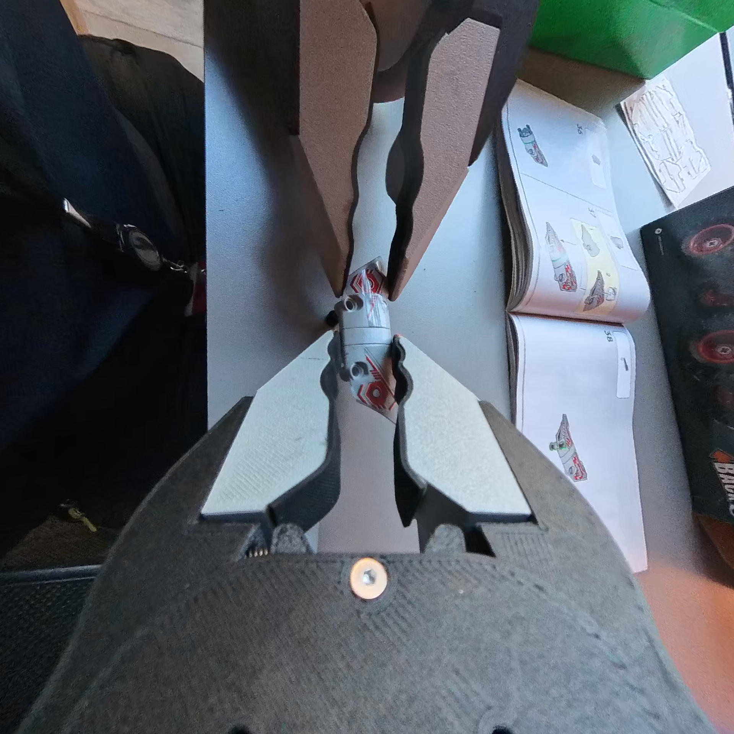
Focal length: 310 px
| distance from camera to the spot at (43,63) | 15.6 cm |
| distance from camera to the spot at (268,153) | 16.9 cm |
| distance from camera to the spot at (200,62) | 90.3 cm |
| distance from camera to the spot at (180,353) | 27.6 cm |
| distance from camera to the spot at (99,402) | 23.0 cm |
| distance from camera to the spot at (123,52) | 30.6 cm |
